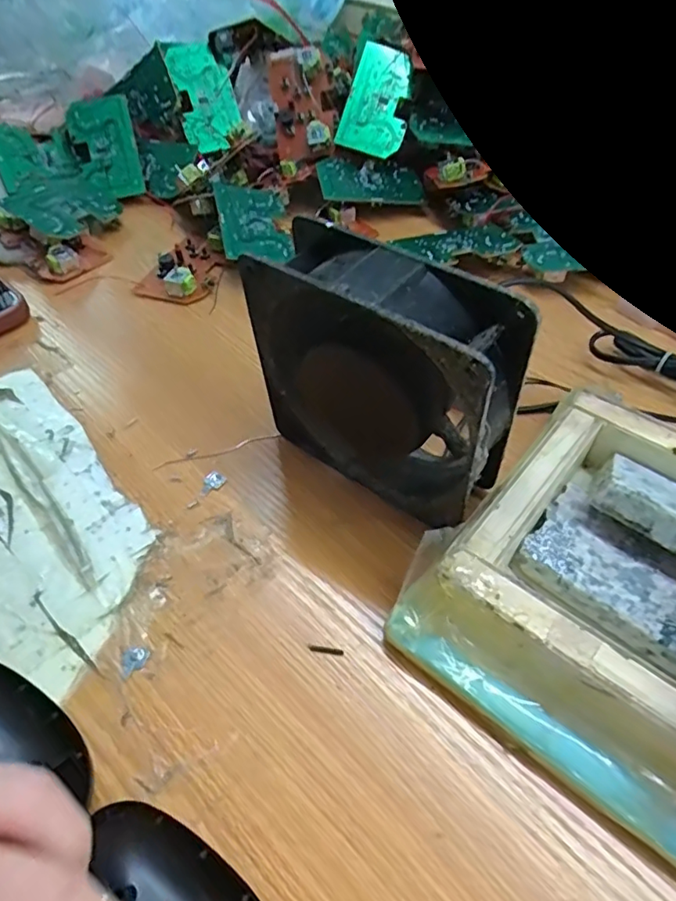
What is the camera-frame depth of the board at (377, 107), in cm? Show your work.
Edges: (398, 49), (364, 153)
True size across the view ≈ 9.4 cm
Apparent size = sqrt((398 - 364)^2 + (153 - 49)^2) = 109 px
Focal length ≈ 560 px
Depth = focal length * true size / apparent size = 560 * 9.4 / 109 = 48.3 cm
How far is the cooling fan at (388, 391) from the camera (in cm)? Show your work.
Edges: (237, 266), (527, 370)
True size across the view ≈ 14.2 cm
Apparent size = sqrt((527 - 237)^2 + (370 - 266)^2) = 308 px
Depth = focal length * true size / apparent size = 560 * 14.2 / 308 = 25.8 cm
